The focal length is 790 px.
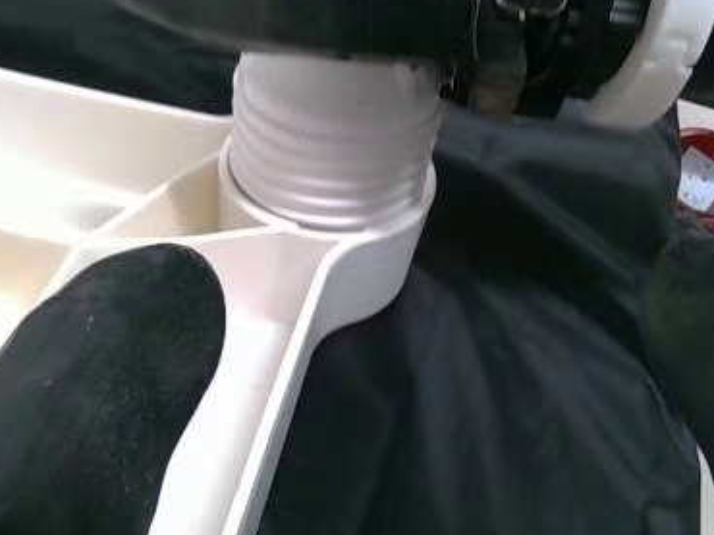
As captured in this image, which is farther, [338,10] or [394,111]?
[394,111]

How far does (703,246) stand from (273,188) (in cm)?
11.2

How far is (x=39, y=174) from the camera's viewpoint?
224mm

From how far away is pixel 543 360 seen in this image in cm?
20.9

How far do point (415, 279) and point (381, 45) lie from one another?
110 mm

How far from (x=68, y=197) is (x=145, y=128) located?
29mm

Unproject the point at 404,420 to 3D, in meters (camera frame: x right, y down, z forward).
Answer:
(0.011, 0.037, 0.190)

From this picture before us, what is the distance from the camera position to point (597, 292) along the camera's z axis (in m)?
0.229

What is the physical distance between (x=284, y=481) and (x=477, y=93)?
94 mm

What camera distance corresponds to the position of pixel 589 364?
0.694ft

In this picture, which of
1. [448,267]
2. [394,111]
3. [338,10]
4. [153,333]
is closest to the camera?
[153,333]

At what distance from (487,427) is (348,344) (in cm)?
4.0

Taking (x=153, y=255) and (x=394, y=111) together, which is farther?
(x=394, y=111)

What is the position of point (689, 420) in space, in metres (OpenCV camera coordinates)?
(0.037, 0.017, 0.087)

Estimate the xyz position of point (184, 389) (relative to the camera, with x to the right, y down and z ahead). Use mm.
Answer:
(-18, 13, 84)

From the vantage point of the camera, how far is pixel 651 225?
250mm

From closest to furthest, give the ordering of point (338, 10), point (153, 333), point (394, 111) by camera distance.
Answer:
point (153, 333) → point (338, 10) → point (394, 111)

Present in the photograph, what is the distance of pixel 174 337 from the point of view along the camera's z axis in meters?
0.083

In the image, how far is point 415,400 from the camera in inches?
7.63

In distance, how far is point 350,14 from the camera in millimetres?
116

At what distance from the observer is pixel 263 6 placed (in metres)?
0.117

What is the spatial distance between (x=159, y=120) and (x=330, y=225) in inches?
2.55

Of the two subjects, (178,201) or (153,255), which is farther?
(178,201)
